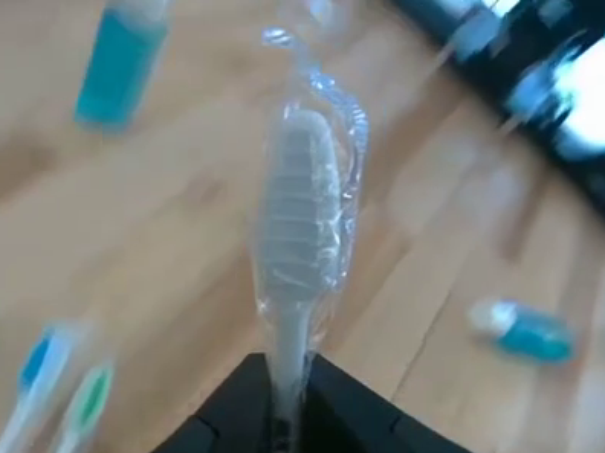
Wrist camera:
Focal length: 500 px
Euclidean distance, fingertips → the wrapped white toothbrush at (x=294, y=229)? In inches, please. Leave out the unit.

1.4

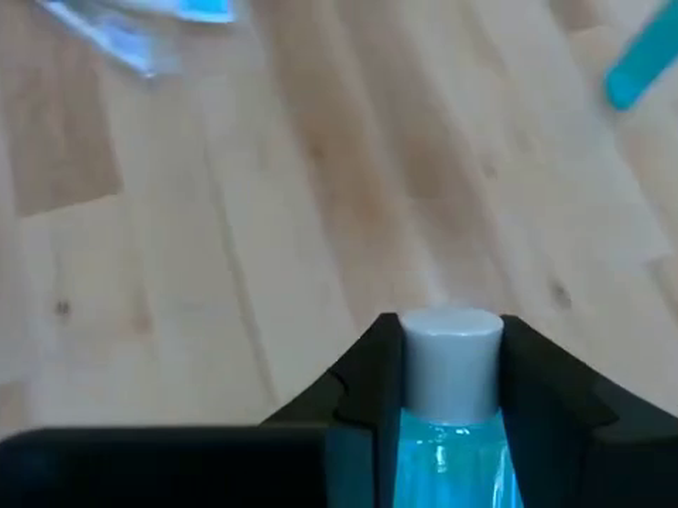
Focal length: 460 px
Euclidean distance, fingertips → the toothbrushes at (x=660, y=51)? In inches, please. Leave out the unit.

8.4

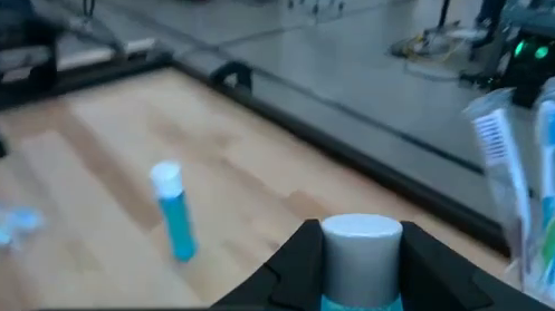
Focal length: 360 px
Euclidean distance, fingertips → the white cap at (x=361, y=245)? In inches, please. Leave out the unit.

0.8

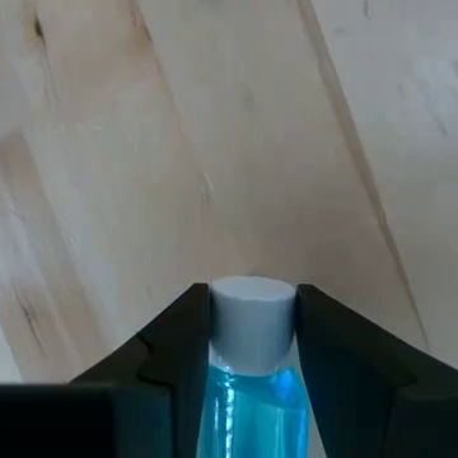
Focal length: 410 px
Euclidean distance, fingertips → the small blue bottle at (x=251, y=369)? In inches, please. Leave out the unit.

0.7

